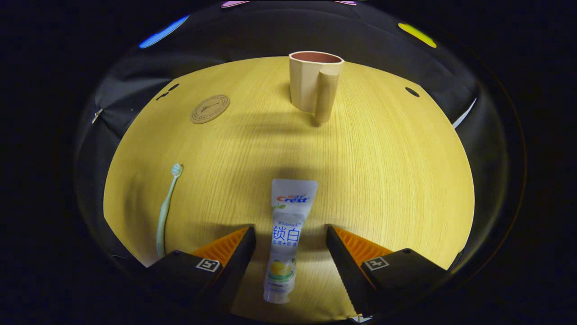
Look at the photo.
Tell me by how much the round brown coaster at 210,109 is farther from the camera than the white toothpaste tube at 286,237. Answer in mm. 118 mm.
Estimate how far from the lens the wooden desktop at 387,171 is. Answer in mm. 169 mm.
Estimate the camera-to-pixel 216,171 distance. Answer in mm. 182 mm.
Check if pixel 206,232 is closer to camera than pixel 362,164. Yes.
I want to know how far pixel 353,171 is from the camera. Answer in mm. 173 mm.
